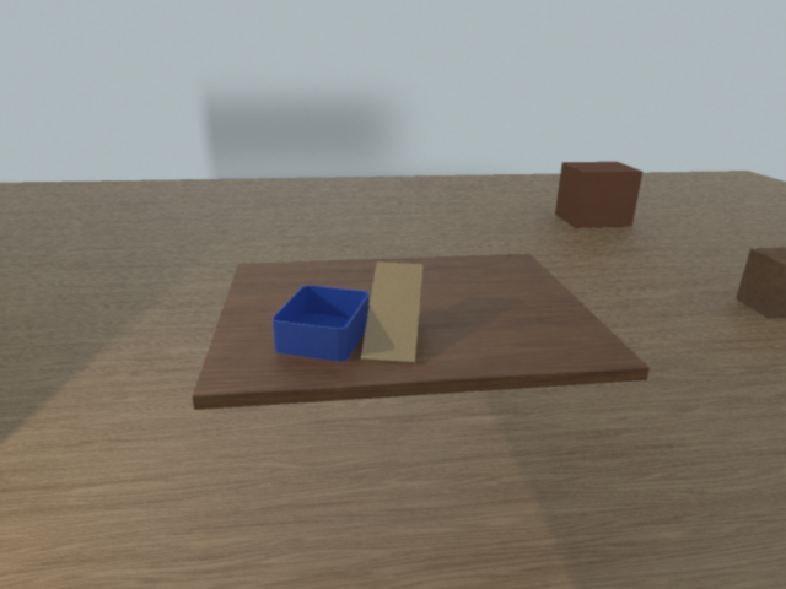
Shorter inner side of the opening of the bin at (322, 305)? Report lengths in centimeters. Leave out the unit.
14.0

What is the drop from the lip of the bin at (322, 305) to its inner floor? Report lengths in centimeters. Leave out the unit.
6.4

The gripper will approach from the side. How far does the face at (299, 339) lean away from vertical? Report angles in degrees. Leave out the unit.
0

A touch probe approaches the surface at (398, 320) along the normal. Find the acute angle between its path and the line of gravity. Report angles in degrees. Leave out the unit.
24

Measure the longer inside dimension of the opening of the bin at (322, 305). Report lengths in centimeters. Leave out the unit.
16.8

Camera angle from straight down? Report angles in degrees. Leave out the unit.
66

